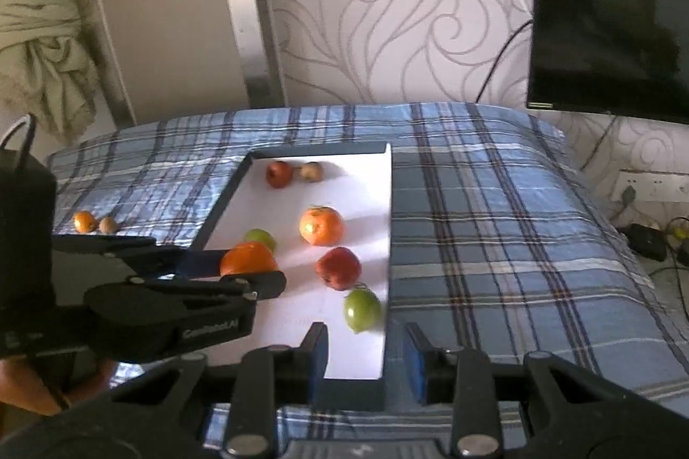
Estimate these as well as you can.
How far from the camera would you say the plaid blue cloth at (506, 260) is?
A. 188 millimetres
B. 616 millimetres
C. 340 millimetres
D. 1114 millimetres
Answer: C
Let's figure out how wide the green fruit at (361, 311) is.
A. 16 millimetres
B. 51 millimetres
C. 89 millimetres
D. 29 millimetres
Answer: D
What's the small orange fruit at (320, 227)'s width?
A. 41 millimetres
B. 79 millimetres
C. 22 millimetres
Answer: A
Estimate depth: the small orange fruit at (320, 227).
A. 511 millimetres
B. 353 millimetres
Answer: B
